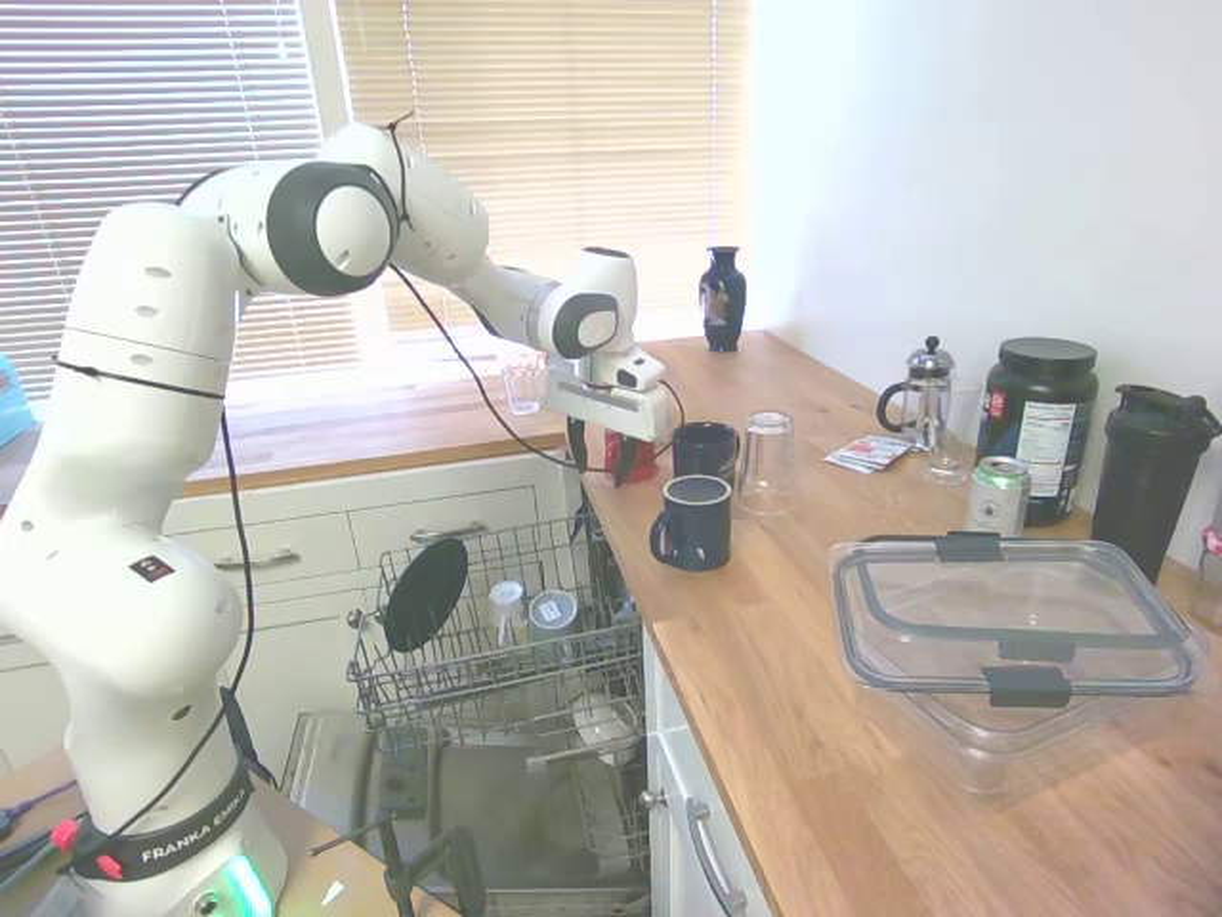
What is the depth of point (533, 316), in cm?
93.2
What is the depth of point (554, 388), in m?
1.116
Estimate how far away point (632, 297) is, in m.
1.004
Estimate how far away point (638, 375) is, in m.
1.011
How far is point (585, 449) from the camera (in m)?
1.154
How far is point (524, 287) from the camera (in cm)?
95.4
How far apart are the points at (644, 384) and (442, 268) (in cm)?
35.0
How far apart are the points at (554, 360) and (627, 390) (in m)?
0.146
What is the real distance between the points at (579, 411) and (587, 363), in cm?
9.9
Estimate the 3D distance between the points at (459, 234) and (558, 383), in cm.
40.1
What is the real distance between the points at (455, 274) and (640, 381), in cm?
32.4
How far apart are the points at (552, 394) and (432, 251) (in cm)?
41.6
